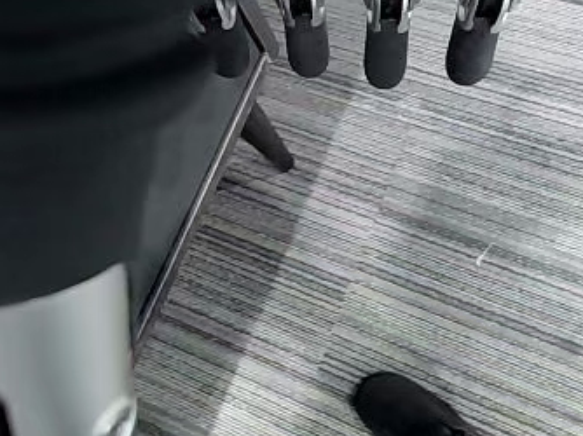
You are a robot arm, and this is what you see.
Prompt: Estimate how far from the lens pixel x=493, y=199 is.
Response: 23.5 inches

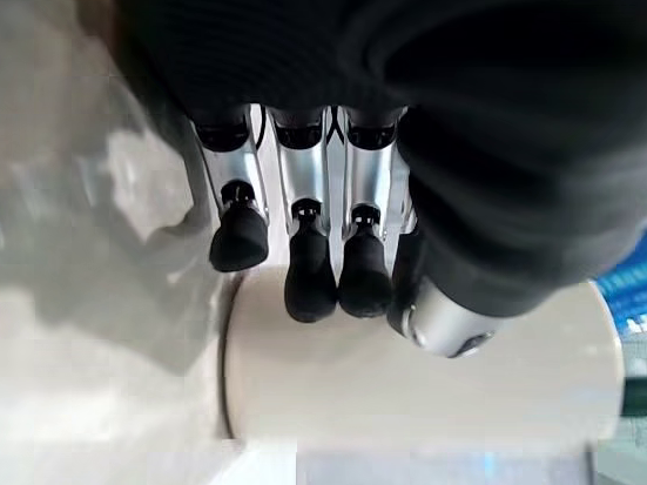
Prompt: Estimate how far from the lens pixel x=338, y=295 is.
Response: 5.2 inches

